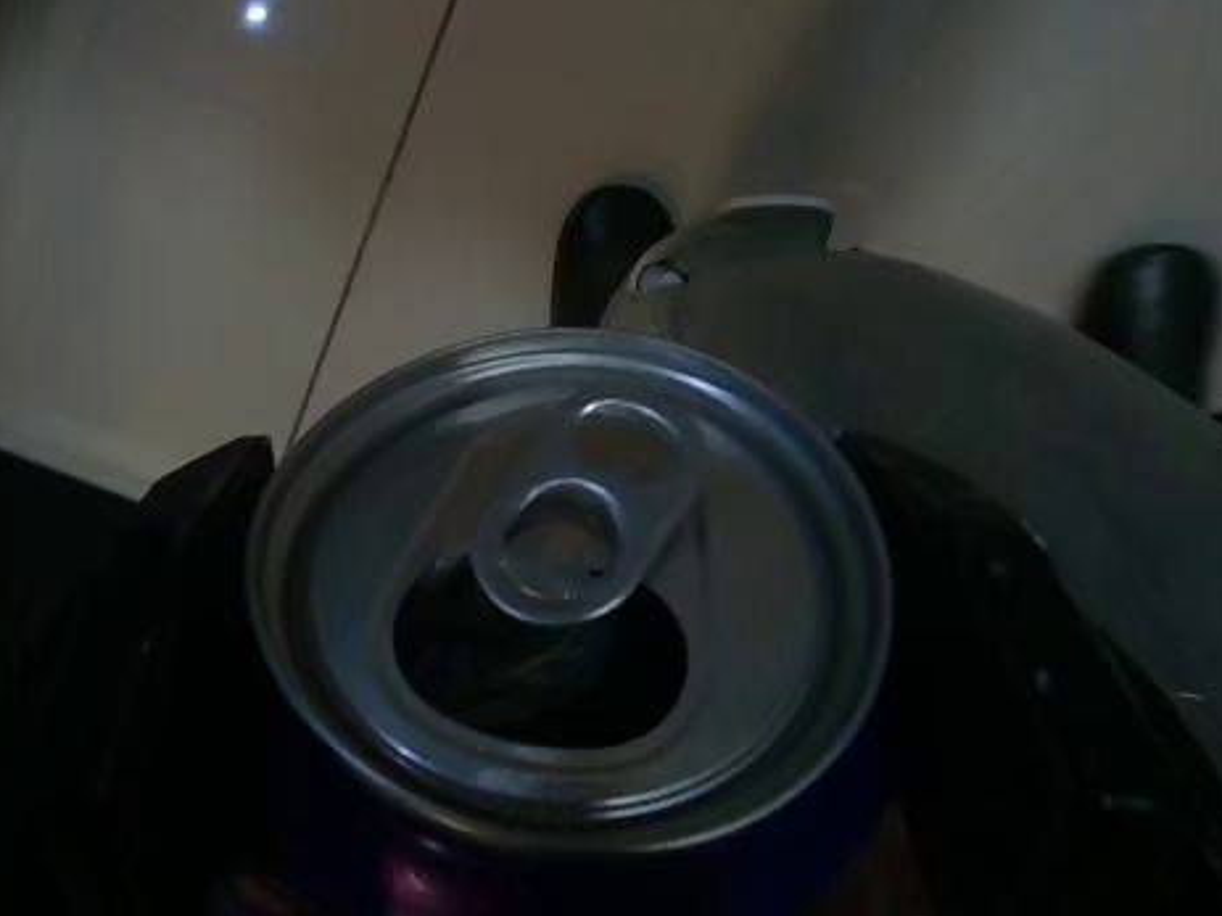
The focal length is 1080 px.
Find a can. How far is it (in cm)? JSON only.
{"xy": [510, 787], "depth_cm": 7.0}
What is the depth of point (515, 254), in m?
0.649
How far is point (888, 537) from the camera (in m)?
0.086
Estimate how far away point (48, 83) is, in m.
0.632
